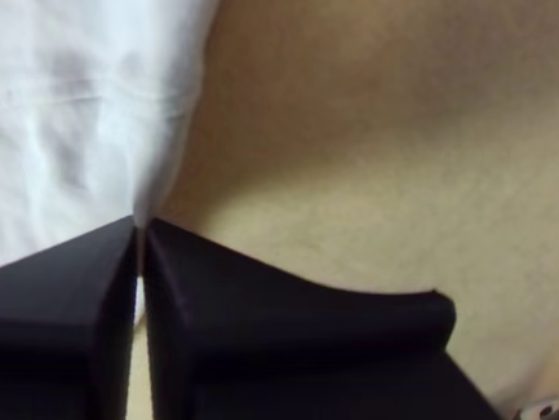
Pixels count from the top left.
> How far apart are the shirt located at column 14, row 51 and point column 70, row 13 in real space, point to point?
20 millimeters
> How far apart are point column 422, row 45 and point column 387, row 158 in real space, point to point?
29 millimeters
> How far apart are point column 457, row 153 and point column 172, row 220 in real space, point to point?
79 millimeters
